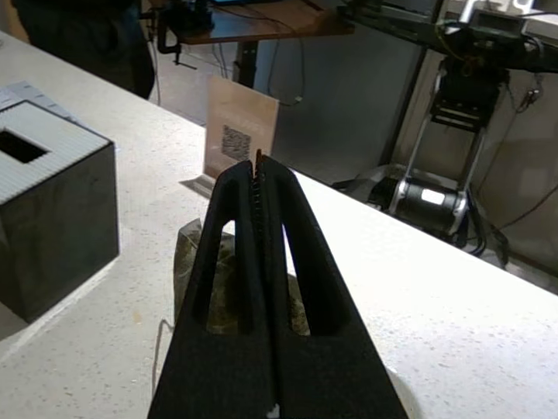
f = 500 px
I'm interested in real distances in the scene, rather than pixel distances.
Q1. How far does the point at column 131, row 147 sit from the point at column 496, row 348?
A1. I'd say 0.55 metres.

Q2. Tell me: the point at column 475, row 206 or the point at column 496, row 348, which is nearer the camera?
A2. That's the point at column 496, row 348.

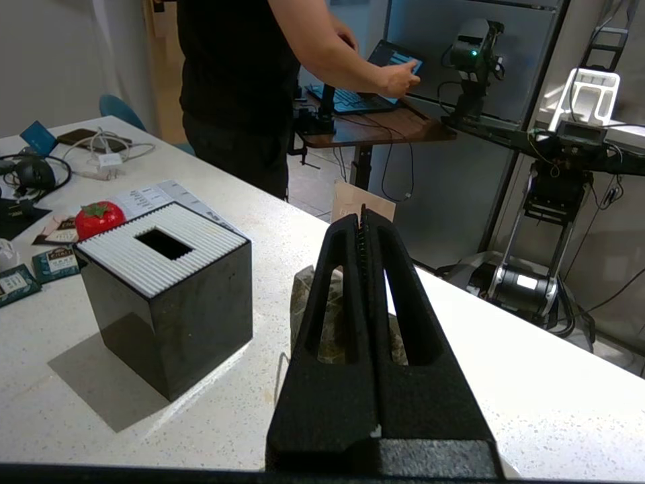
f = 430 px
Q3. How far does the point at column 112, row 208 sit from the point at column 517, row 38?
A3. I'd say 1.38 metres.

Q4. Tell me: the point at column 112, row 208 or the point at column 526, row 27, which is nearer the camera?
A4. That's the point at column 112, row 208.

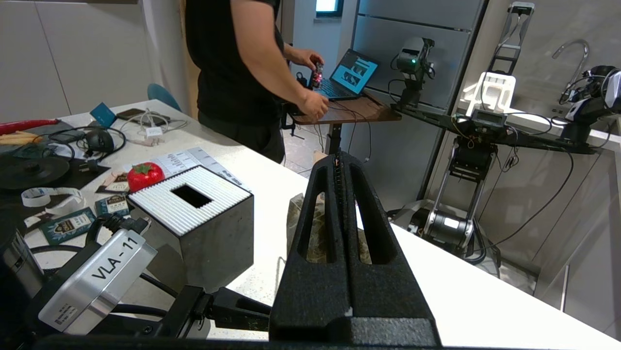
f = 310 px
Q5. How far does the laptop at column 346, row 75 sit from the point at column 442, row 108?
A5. I'd say 0.53 metres.

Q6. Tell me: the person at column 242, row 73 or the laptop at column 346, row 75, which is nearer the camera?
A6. That's the person.

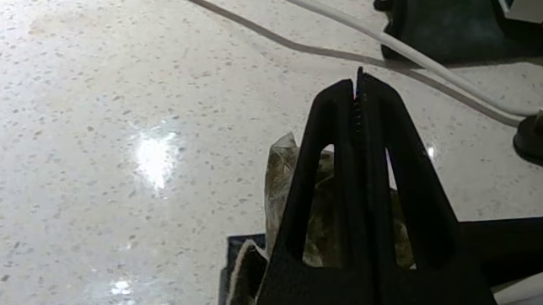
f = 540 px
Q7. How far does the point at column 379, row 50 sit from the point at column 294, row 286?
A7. I'd say 0.32 metres.

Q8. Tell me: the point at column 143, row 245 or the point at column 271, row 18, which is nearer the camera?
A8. That's the point at column 143, row 245.

